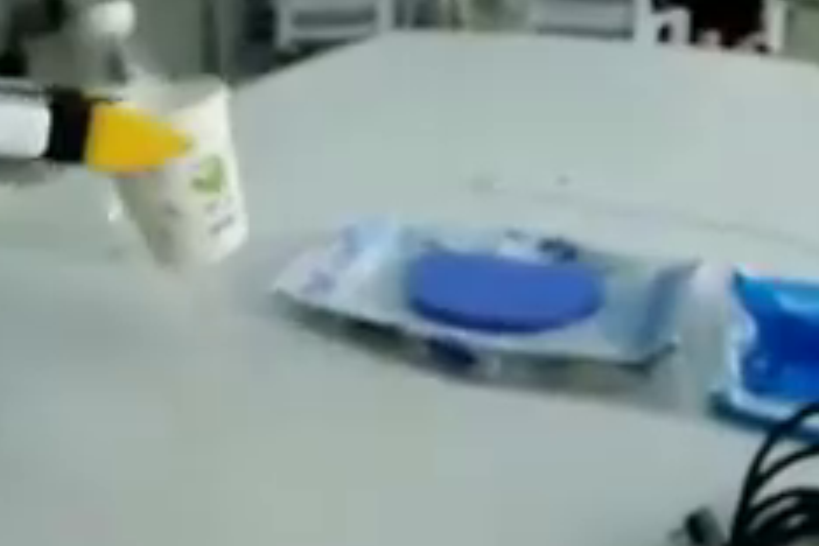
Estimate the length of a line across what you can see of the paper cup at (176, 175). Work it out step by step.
True size ≈ 5.7 cm
Edge pixels: (116, 184), (234, 167)
Apparent size = sqrt((234 - 116)^2 + (184 - 167)^2) = 119 px
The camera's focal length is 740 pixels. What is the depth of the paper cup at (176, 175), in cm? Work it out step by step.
Distance = focal length * true size / apparent size = 740 * 5.7 / 119 = 35.4 cm
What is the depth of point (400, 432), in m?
0.309
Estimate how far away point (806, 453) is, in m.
0.252
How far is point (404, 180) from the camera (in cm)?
55.2
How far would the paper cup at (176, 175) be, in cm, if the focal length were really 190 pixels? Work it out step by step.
Distance = focal length * true size / apparent size = 190 * 5.7 / 119 = 9.1 cm
